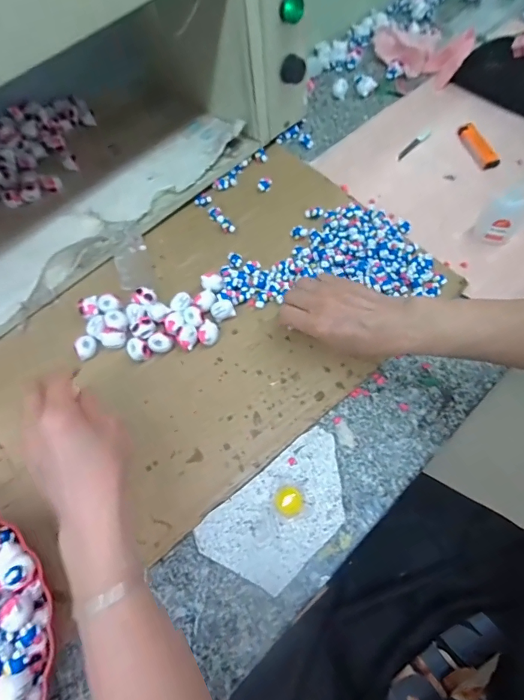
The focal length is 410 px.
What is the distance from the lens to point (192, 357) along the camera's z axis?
0.458 meters

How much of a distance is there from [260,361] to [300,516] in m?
0.164

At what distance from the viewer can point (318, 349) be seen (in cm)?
45.4

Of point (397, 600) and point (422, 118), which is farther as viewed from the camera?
point (422, 118)

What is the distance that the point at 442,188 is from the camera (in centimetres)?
57.1

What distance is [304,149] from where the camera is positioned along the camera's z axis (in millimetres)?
612

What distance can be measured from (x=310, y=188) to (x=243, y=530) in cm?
43.8

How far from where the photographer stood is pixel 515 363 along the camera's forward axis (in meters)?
0.347

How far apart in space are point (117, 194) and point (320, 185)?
27.8 centimetres

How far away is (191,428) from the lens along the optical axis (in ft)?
1.387

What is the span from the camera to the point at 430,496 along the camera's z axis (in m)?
0.493

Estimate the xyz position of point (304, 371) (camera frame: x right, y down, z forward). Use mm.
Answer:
(46, 23, 446)

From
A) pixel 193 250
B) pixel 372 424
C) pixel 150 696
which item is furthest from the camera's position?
pixel 193 250

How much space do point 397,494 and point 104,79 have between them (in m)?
0.760

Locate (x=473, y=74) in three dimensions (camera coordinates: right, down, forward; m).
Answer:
(0.336, -0.438, 0.649)

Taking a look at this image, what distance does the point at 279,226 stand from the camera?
53.4 centimetres

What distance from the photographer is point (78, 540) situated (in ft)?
0.952

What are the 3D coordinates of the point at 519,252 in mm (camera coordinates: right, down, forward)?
(306, -116, 485)

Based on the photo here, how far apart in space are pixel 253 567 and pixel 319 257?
0.339 meters

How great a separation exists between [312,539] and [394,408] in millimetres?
156

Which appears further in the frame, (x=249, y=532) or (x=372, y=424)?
(x=372, y=424)

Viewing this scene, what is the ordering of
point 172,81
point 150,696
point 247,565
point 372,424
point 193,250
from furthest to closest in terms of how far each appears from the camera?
point 172,81 → point 193,250 → point 372,424 → point 247,565 → point 150,696

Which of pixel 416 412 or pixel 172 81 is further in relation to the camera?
pixel 172 81
